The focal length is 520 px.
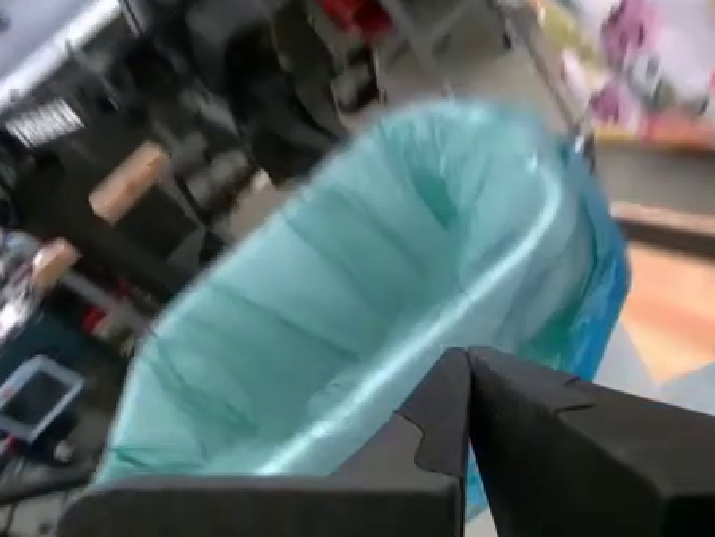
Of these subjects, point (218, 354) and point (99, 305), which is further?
point (99, 305)

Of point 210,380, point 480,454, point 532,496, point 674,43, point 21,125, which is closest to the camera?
point 532,496

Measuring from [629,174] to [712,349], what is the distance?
1576mm

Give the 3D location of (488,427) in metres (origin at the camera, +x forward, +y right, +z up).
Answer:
(0.074, 0.019, -0.024)

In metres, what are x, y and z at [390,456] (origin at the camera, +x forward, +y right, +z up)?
(0.062, 0.004, -0.023)

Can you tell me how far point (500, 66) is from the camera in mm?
3175

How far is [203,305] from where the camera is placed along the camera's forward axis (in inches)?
12.35

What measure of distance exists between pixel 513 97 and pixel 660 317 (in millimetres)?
2621

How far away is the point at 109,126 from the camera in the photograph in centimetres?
45.6

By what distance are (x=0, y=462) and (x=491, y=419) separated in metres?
2.98

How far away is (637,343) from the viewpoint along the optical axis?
1.378ft

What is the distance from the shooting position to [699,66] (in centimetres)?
116.7

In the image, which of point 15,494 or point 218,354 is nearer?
point 218,354

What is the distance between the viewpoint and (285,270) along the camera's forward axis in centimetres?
31.8

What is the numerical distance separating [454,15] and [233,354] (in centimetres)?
353.4

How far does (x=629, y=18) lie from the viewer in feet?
4.00

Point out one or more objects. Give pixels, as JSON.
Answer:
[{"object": "bin", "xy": [367, 292]}]

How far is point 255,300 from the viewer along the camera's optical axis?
12.46 inches
